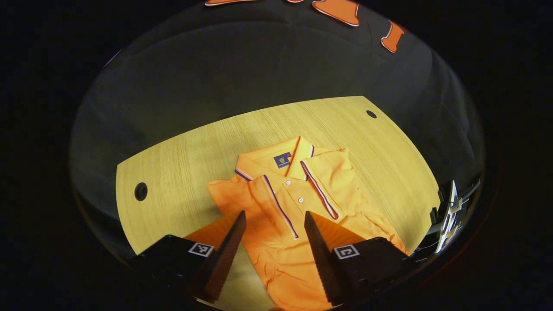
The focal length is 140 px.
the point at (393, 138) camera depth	0.391 m
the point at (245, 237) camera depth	0.207 m
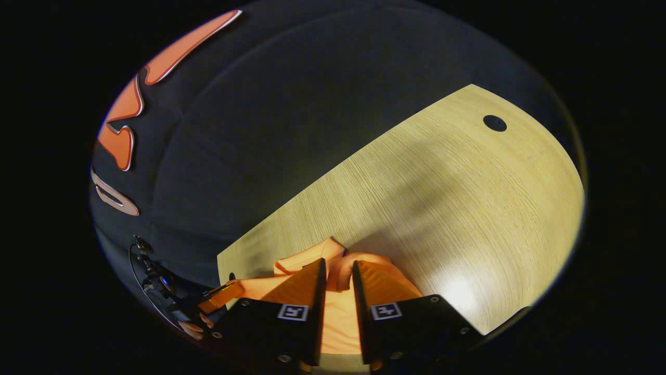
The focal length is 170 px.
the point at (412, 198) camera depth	0.259 m
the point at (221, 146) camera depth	0.224 m
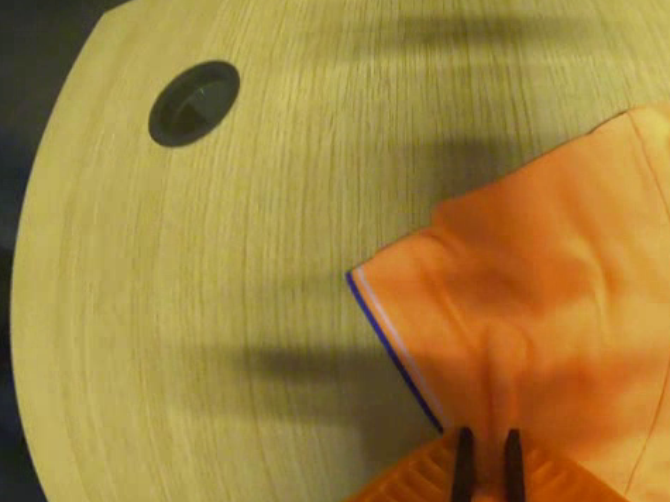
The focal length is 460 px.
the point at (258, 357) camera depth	0.191 m
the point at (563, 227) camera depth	0.151 m
